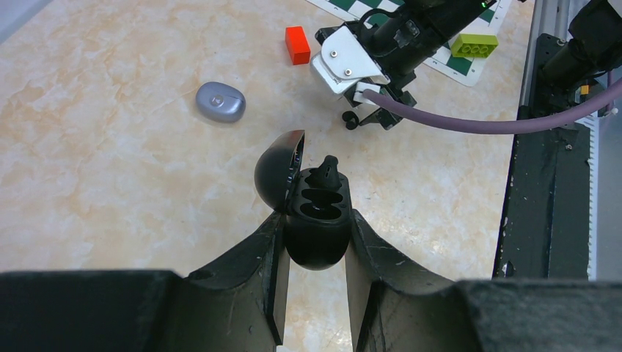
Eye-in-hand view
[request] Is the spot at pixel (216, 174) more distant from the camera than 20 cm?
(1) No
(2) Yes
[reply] 2
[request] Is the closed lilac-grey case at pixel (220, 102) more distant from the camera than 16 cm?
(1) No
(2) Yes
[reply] 2
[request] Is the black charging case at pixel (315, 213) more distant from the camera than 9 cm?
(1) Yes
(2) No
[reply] 1
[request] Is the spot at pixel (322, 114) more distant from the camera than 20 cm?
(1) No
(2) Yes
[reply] 2
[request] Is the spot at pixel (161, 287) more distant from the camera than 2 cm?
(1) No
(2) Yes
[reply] 2
